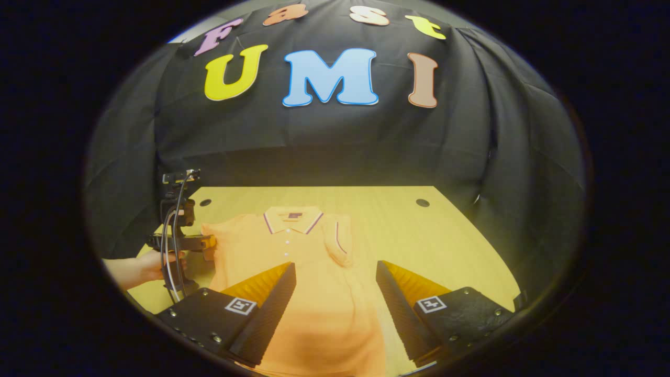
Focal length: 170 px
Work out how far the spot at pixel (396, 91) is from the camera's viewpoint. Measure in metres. 0.488 metres
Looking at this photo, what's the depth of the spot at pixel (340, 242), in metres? 0.367 metres
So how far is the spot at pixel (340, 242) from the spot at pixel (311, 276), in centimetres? 11.2 centimetres
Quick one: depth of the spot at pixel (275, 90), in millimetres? 475 millimetres
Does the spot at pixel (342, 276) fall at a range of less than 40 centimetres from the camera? yes
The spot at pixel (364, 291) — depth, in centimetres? 26.4 centimetres
